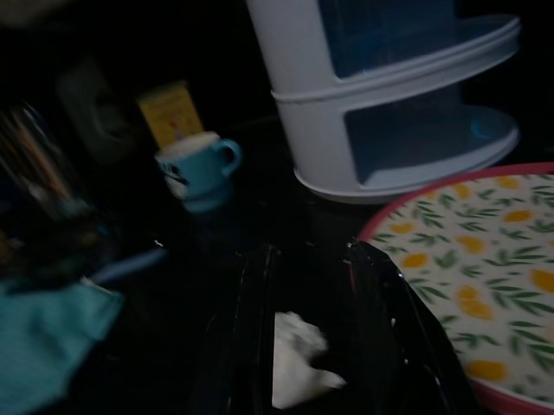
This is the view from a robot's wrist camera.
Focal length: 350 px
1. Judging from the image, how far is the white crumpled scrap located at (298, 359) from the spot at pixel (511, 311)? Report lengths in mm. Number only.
116
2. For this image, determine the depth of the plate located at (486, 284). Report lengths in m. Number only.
0.205
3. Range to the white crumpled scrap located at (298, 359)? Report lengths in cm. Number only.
18.5
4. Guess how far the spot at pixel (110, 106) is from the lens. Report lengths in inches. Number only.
19.3
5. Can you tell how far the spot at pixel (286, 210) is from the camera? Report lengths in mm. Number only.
395
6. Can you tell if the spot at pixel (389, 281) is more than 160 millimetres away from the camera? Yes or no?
No
